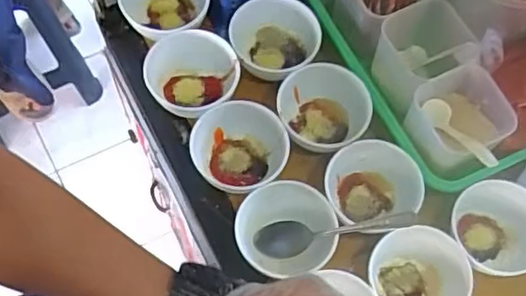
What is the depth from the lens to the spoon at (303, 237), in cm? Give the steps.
Edge pixels: (253, 236), (412, 224)
Actual size parallel to the image plane ≈ 14.6 cm
Size in the image = √((412 - 253)² + (236 - 224)²) = 159 px
Focal length ≈ 590 px
Distance = focal length · actual size / size in the image = 590 · 14.6 / 159 = 54.2 cm
